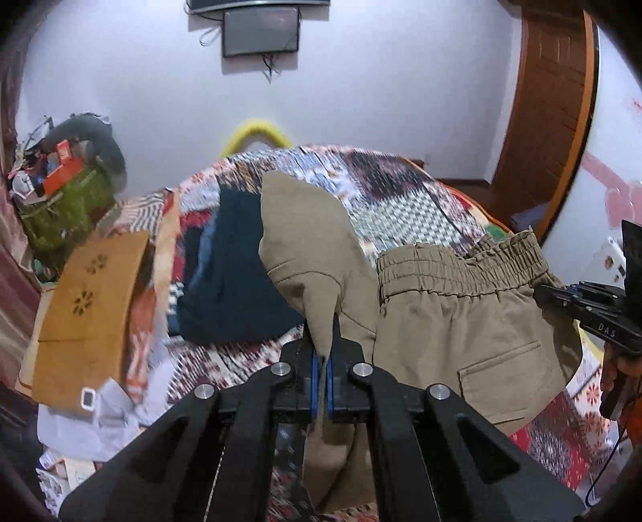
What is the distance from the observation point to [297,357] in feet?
0.286

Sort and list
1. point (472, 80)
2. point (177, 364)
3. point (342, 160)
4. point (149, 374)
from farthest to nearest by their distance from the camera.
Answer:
point (472, 80)
point (342, 160)
point (149, 374)
point (177, 364)

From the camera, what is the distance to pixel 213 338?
1.059 ft

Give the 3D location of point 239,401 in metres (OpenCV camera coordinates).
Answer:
(-0.024, 0.042, 0.061)

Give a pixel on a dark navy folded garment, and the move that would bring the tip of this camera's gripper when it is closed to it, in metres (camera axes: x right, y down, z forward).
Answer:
[236, 289], offset (-0.136, 0.014, 0.243)

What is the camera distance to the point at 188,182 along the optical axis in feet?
2.029

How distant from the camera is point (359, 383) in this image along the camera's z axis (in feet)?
0.235

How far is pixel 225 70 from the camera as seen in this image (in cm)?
95.8

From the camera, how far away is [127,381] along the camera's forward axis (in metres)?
0.313

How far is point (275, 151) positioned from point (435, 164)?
1590mm

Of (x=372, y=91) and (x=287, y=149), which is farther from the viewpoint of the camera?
(x=372, y=91)

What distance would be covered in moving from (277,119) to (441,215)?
1.123 meters

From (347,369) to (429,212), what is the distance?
59.4 cm

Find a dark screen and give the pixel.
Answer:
(261, 29)

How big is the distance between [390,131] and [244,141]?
96.6cm

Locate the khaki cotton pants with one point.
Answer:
(462, 321)

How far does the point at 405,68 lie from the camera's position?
1.174 metres

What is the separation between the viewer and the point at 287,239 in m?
0.124

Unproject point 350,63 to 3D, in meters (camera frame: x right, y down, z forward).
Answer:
(0.162, -1.141, 1.102)

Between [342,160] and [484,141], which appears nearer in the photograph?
[342,160]
